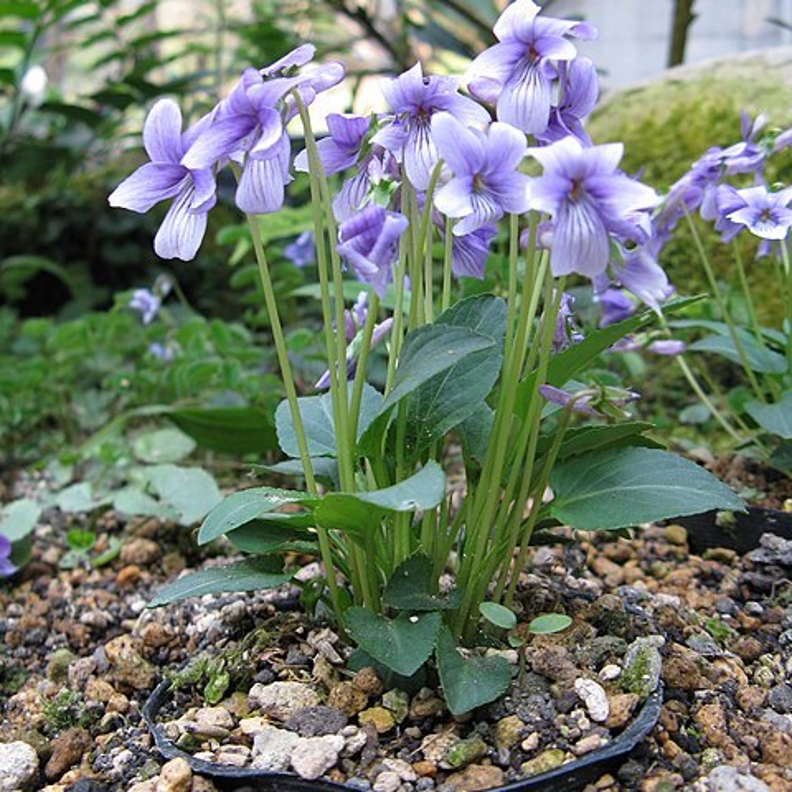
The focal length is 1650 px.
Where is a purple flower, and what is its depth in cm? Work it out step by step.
Pixel: (261, 127)
Endpoints: (236, 203), (306, 45)
Size in the image = sqrt((306 - 236)^2 + (203 - 45)^2) = 173 px
Actual size: about 2.2 cm
Distance from the camera = focal length * actual size / size in the image = 1650 * 2.2 / 173 = 21.0 cm
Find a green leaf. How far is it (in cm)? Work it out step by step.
Pixel: (634, 489)
Endpoints: (553, 490), (740, 499)
Size in the image = sqrt((740 - 553)^2 + (499 - 490)^2) = 187 px
Actual size: about 2.6 cm
Distance from the camera = focal length * actual size / size in the image = 1650 * 2.6 / 187 = 22.9 cm
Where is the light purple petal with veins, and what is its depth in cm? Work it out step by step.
Pixel: (149, 187)
Endpoints: (109, 203), (185, 170)
Size in the image = sqrt((185 - 109)^2 + (203 - 170)^2) = 83 px
Actual size: about 1.1 cm
Distance from the camera = focal length * actual size / size in the image = 1650 * 1.1 / 83 = 21.9 cm
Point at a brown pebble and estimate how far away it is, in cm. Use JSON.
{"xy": [66, 751], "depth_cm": 24.2}
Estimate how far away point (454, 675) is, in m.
0.222
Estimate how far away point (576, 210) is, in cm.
20.3
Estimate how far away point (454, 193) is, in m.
0.210
